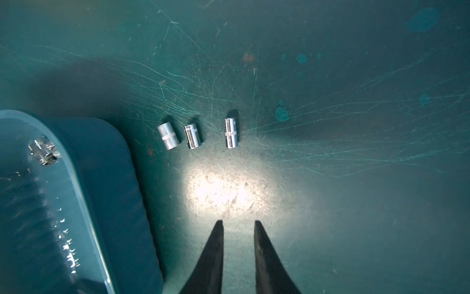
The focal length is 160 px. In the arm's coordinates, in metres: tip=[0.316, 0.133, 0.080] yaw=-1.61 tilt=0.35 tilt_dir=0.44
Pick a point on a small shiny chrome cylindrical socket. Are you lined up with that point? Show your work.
Small shiny chrome cylindrical socket: pixel (165, 130)
Going straight down, the gripper lands at: (246, 186)
Error right in the image ≈ -0.076 m
Error up in the image ≈ 0.051 m
Image right, in the arm's axes = (cos(yaw), sin(yaw)) = (cos(-1.61), sin(-1.61)) = (-0.039, -0.999)
Image up, in the arm's axes = (-sin(yaw), cos(yaw)) = (0.999, -0.039)
Move = error right * image right + error up * image up = -0.076 * (-0.039, -0.999) + 0.051 * (0.999, -0.039) = (0.054, 0.074) m
Goal = tip + move = (0.316, 0.133) + (0.054, 0.074) = (0.370, 0.207) m
Length of the move = sqrt(0.054^2 + 0.074^2) = 0.092 m
Lined up (within 0.02 m)? 0.092 >= 0.02, so no
